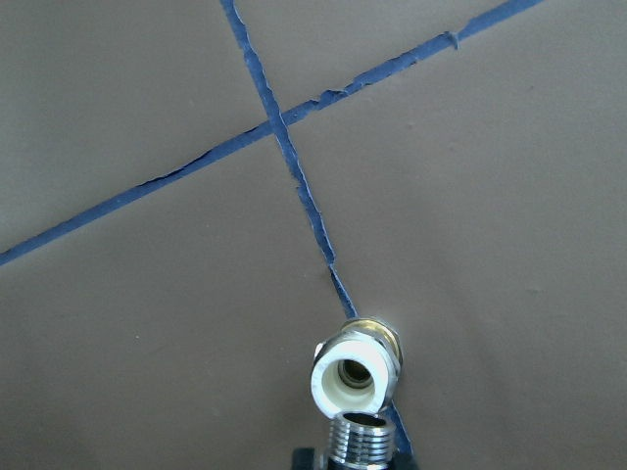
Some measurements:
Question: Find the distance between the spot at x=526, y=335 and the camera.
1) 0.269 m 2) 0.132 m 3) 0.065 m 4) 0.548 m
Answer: 1) 0.269 m

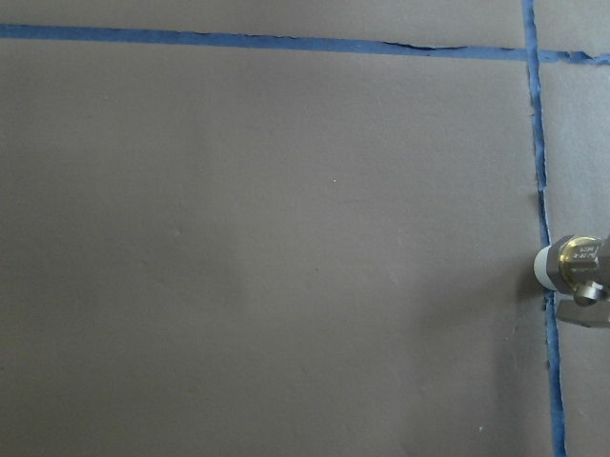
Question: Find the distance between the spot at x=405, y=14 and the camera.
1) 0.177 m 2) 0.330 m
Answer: 2) 0.330 m

